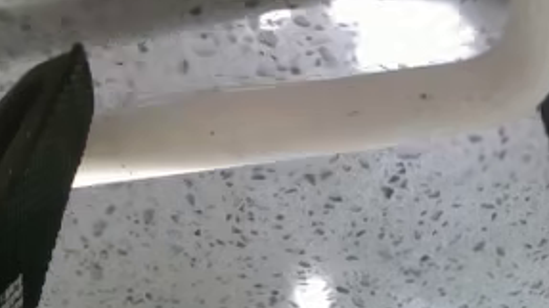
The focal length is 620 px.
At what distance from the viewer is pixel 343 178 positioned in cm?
17.4

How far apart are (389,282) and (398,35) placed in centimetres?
8.6

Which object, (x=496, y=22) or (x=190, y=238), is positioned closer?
(x=496, y=22)

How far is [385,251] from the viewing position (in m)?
0.19

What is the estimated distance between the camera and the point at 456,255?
0.621ft

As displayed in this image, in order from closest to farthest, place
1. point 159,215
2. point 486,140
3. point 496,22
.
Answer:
1. point 496,22
2. point 486,140
3. point 159,215

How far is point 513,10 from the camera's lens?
4.98 inches

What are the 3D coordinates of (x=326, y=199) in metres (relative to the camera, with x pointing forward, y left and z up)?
(0.178, -0.015, -0.013)

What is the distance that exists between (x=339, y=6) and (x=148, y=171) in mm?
57

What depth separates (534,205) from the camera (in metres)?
0.17

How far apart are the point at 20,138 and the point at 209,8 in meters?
0.07

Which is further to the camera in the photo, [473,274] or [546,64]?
[473,274]

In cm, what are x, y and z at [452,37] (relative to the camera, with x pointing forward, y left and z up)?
(14.5, -4.2, 2.8)

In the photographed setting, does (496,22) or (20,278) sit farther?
(496,22)

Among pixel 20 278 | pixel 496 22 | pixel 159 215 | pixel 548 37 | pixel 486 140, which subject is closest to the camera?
pixel 20 278

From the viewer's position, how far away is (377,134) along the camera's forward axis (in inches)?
5.00

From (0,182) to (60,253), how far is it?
0.12m

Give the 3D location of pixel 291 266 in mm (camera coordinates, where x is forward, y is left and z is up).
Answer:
(196, -5, -35)

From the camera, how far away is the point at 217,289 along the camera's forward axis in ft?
0.67

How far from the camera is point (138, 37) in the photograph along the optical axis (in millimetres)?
150

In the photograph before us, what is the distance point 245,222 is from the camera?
18.6cm

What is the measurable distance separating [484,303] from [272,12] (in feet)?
0.39

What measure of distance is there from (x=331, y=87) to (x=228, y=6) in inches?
1.36
